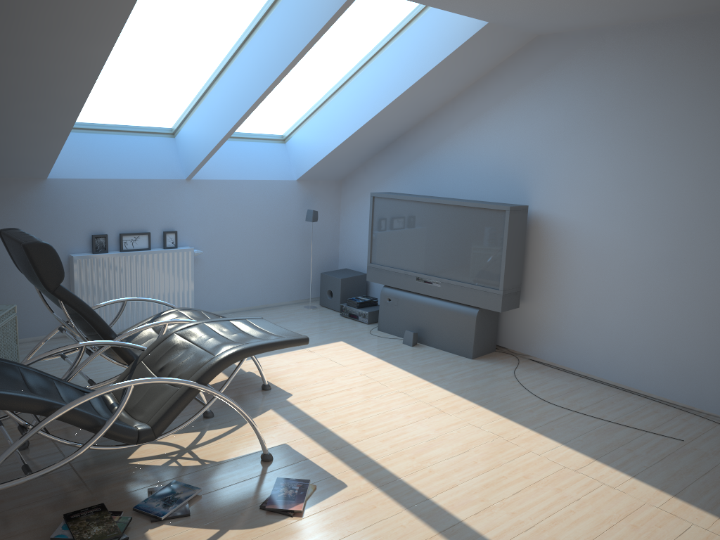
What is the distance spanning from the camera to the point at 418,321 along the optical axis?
6.23m

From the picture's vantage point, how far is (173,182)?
21.0 feet

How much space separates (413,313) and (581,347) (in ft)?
5.35

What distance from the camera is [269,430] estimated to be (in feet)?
13.6

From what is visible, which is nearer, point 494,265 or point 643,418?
point 643,418

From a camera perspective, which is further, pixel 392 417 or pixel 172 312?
pixel 172 312

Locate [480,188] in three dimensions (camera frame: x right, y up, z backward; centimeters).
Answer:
(119, 81, -615)

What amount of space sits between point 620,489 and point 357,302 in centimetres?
380

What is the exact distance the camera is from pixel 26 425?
2894 millimetres

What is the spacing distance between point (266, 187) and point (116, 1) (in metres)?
3.50

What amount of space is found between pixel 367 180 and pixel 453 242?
191 centimetres

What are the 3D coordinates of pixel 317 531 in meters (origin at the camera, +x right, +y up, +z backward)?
(-0.21, -1.29, -3.07)

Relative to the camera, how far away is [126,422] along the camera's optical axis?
341cm

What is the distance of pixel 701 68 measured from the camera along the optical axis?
4.53m

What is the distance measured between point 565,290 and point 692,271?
1.09 metres

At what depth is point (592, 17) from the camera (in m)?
4.78

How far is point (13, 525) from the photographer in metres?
3.01

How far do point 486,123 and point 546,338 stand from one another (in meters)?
2.13

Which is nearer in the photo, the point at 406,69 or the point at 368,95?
the point at 406,69

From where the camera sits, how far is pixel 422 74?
5695 mm

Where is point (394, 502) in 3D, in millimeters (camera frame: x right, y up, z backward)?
(187, -1251, -3358)

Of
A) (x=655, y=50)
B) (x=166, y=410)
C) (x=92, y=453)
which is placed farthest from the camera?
(x=655, y=50)

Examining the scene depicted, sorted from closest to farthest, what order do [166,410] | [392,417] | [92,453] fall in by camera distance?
1. [166,410]
2. [92,453]
3. [392,417]
